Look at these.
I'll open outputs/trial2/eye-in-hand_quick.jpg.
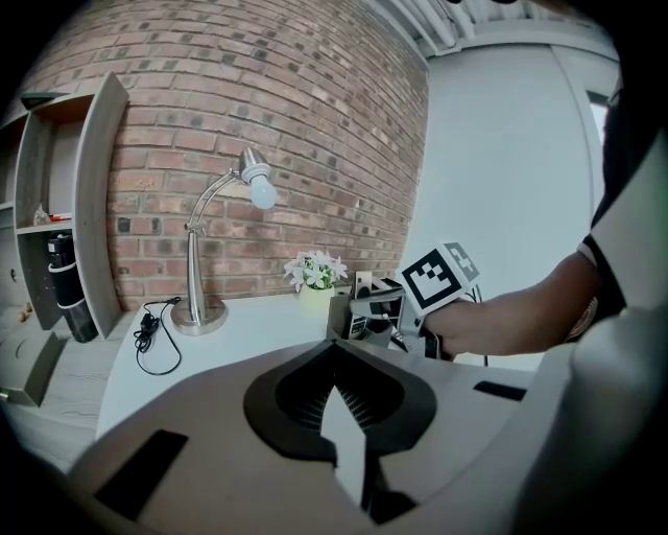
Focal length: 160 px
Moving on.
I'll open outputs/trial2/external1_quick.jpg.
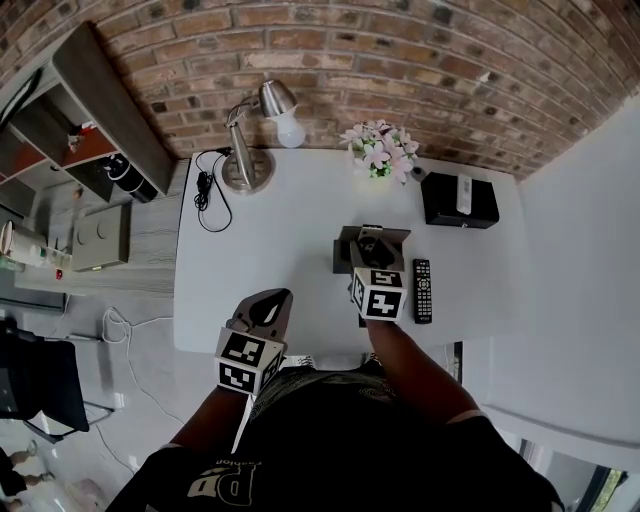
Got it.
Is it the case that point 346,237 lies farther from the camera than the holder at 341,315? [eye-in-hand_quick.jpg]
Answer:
Yep
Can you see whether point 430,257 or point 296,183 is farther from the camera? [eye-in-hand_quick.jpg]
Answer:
point 296,183
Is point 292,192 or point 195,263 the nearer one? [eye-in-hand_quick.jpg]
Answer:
point 195,263
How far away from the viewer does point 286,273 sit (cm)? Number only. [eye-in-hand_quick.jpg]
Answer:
52.2
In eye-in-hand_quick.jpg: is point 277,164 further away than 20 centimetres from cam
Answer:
Yep
